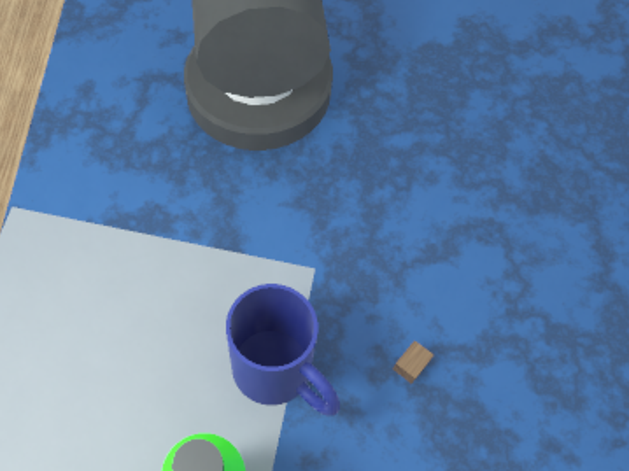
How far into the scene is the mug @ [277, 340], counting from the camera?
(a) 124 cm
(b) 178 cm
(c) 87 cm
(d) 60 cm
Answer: (d)
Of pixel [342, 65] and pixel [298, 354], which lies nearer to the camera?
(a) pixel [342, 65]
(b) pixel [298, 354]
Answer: (b)
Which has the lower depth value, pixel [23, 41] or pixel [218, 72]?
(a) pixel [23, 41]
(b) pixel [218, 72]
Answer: (b)
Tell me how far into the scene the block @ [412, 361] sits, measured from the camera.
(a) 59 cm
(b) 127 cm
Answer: (a)
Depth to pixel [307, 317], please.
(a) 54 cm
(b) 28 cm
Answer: (a)
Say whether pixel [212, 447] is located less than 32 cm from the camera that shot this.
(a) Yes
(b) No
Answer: (b)
